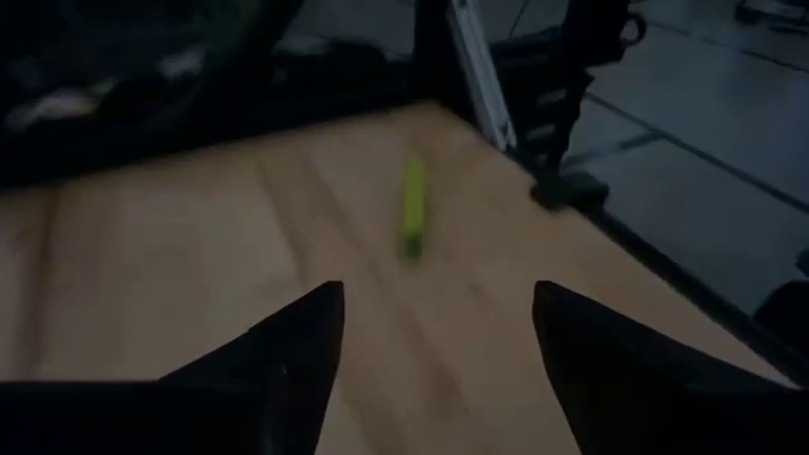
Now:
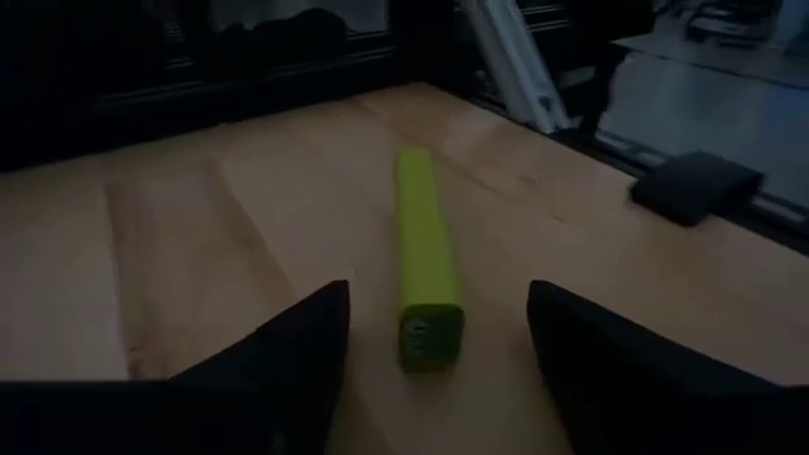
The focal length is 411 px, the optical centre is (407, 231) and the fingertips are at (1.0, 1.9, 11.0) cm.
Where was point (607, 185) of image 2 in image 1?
[519, 183]
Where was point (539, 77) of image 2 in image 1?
[500, 108]
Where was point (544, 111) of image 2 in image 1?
[501, 134]
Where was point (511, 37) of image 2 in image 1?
[483, 77]
